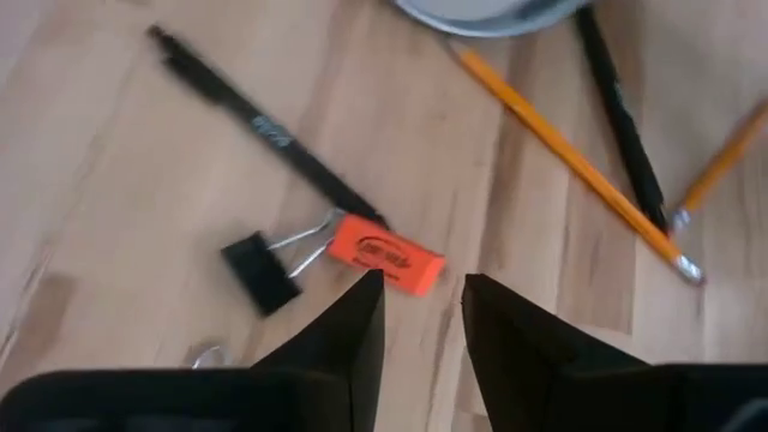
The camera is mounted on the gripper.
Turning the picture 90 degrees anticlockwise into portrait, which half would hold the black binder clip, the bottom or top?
bottom
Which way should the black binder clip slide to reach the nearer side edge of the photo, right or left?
left
